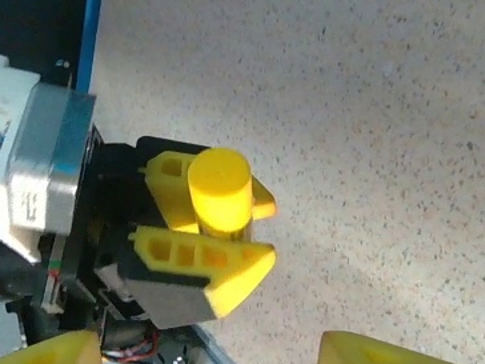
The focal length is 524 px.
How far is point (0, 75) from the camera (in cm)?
18.9
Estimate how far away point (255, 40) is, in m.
0.438
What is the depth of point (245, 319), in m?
0.455
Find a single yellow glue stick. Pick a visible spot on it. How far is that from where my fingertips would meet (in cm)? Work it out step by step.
Where the fingertips would meet: pixel (209, 357), depth ≈ 9.3 cm
Single yellow glue stick: pixel (217, 191), depth ≈ 20.3 cm
Forward = object depth − fingertip depth = 20.3 − 9.3 = 11.0 cm
Right of the fingertips ≈ 0.5 cm
Down from the fingertips ≈ -2.4 cm
Straight-line distance = √(forward² + right² + down²) = √(11.0² + 0.5² + (-2.4)²) = 11.3 cm
